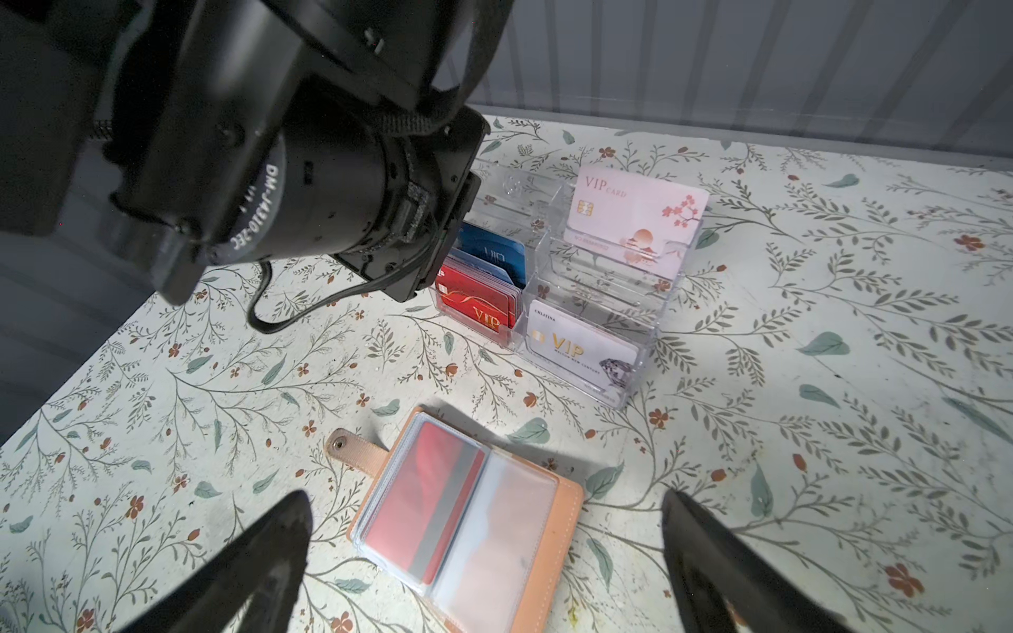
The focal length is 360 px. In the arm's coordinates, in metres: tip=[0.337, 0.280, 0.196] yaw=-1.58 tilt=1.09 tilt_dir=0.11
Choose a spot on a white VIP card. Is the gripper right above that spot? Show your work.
White VIP card: pixel (585, 350)
Where the gripper would land: (540, 546)
Gap right in the image: about 0.046 m
Gap up in the image: about 0.117 m
Image right, in the arm's axes = (cos(yaw), sin(yaw)) = (cos(-1.58), sin(-1.58)) = (-0.009, -1.000)
Image up, in the arm's axes = (-sin(yaw), cos(yaw)) = (1.000, -0.009)
Move = gap right * image right + gap up * image up = 0.046 * (-0.009, -1.000) + 0.117 * (1.000, -0.009) = (0.117, -0.047) m
New position = tip + move = (0.337, 0.280) + (0.117, -0.047) = (0.454, 0.233) m
Length of the move = sqrt(0.117^2 + (-0.047)^2) = 0.126 m
Lined up (within 0.02 m)? 0.126 >= 0.02, so no
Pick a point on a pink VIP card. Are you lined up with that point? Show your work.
Pink VIP card: pixel (638, 212)
Where the gripper would land: (540, 546)
Gap right in the image: about 0.091 m
Gap up in the image: about 0.178 m
Image right, in the arm's axes = (cos(yaw), sin(yaw)) = (cos(-1.58), sin(-1.58)) = (-0.009, -1.000)
Image up, in the arm's axes = (-sin(yaw), cos(yaw)) = (1.000, -0.009)
Move = gap right * image right + gap up * image up = 0.091 * (-0.009, -1.000) + 0.178 * (1.000, -0.009) = (0.177, -0.093) m
New position = tip + move = (0.337, 0.280) + (0.177, -0.093) = (0.514, 0.187) m
Length of the move = sqrt(0.177^2 + (-0.093)^2) = 0.200 m
Lined up (within 0.02 m)? 0.200 >= 0.02, so no
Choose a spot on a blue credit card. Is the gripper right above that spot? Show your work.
Blue credit card: pixel (480, 242)
Where the gripper would land: (540, 546)
Gap right in the image: about -0.029 m
Gap up in the image: about 0.211 m
Image right, in the arm's axes = (cos(yaw), sin(yaw)) = (cos(-1.58), sin(-1.58)) = (-0.009, -1.000)
Image up, in the arm's axes = (-sin(yaw), cos(yaw)) = (1.000, -0.009)
Move = gap right * image right + gap up * image up = -0.029 * (-0.009, -1.000) + 0.211 * (1.000, -0.009) = (0.211, 0.027) m
New position = tip + move = (0.337, 0.280) + (0.211, 0.027) = (0.548, 0.307) m
Length of the move = sqrt(0.211^2 + 0.027^2) = 0.213 m
Lined up (within 0.02 m)? 0.213 >= 0.02, so no
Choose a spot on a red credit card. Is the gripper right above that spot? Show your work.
Red credit card: pixel (472, 293)
Where the gripper would land: (540, 546)
Gap right in the image: about -0.042 m
Gap up in the image: about 0.179 m
Image right, in the arm's axes = (cos(yaw), sin(yaw)) = (cos(-1.58), sin(-1.58)) = (-0.009, -1.000)
Image up, in the arm's axes = (-sin(yaw), cos(yaw)) = (1.000, -0.009)
Move = gap right * image right + gap up * image up = -0.042 * (-0.009, -1.000) + 0.179 * (1.000, -0.009) = (0.179, 0.040) m
New position = tip + move = (0.337, 0.280) + (0.179, 0.040) = (0.516, 0.320) m
Length of the move = sqrt(0.179^2 + 0.040^2) = 0.183 m
Lined up (within 0.02 m)? 0.183 >= 0.02, so no
